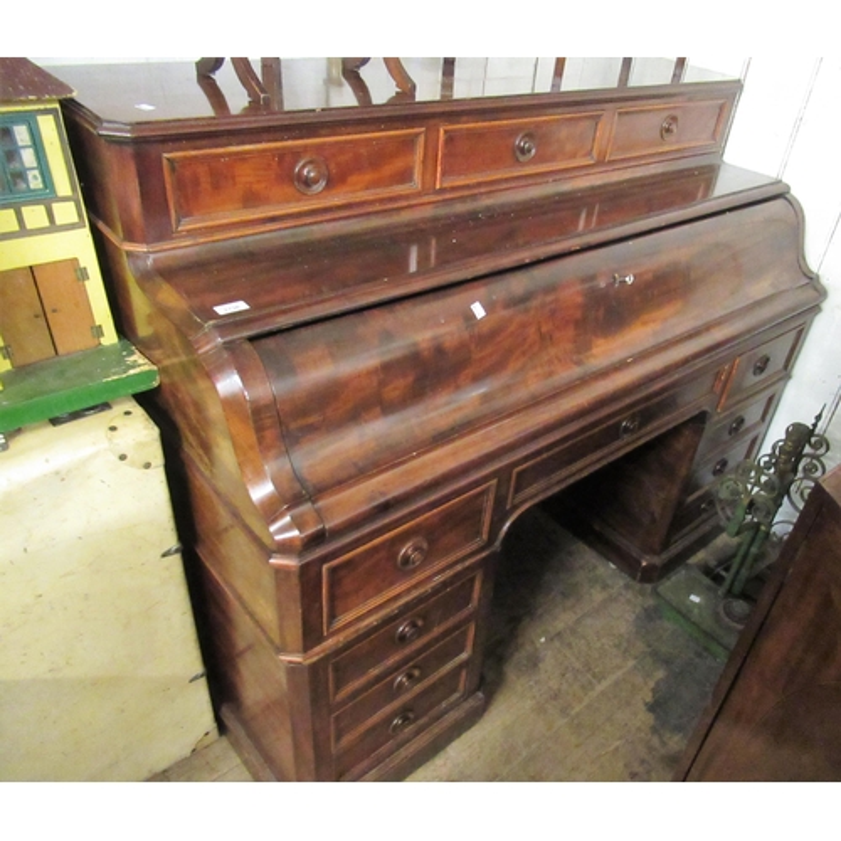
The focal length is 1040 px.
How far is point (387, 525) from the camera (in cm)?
173.4
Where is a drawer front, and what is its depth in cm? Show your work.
Pixel: (290, 177)
Edge pixels: (169, 194), (421, 157)
Span in the image = √((421 − 169)² + (194 − 157)²) = 255 px
Real span ≈ 44.0 cm
Depth = focal length × real span ÷ span in the image = 1040 × 44.0 ÷ 255 = 179.5 cm
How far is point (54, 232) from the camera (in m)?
1.74
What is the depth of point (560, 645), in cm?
264.3
